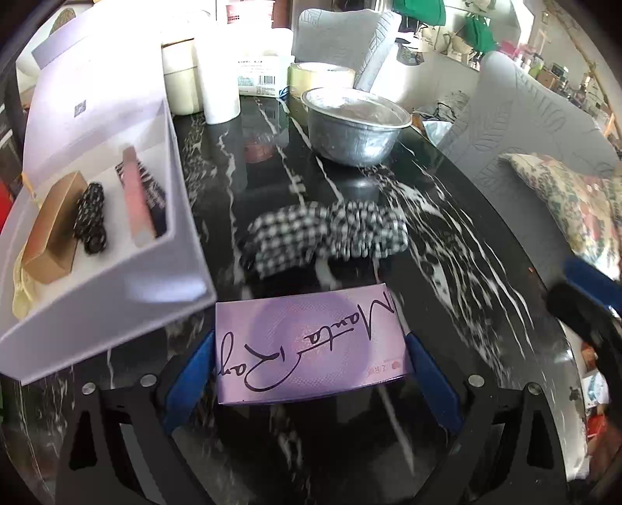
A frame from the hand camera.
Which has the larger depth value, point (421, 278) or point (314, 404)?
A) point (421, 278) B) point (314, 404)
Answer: A)
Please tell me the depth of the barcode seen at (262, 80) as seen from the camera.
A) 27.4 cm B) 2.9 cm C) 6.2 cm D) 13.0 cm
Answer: A)
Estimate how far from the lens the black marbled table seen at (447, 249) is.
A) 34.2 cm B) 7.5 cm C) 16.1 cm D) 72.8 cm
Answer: C)
